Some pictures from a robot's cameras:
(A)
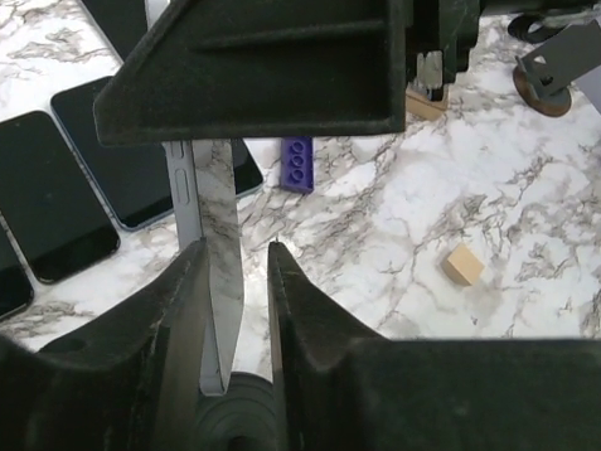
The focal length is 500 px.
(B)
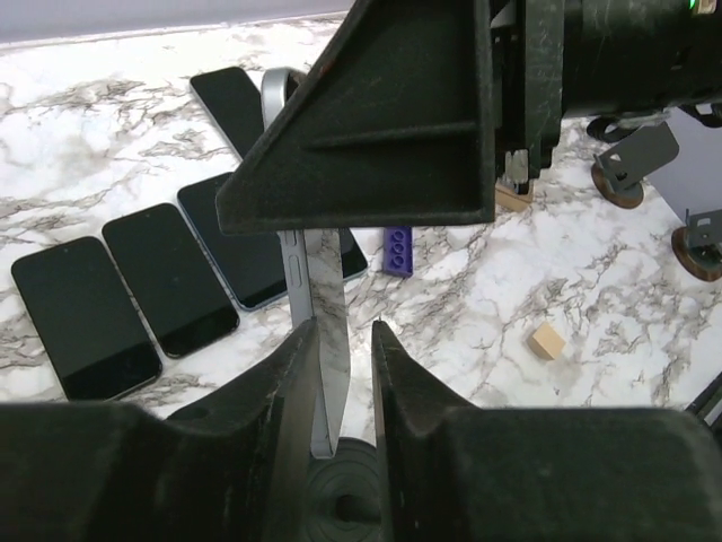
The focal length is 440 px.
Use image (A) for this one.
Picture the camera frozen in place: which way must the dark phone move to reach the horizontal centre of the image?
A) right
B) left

A

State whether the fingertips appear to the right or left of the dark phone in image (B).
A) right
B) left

A

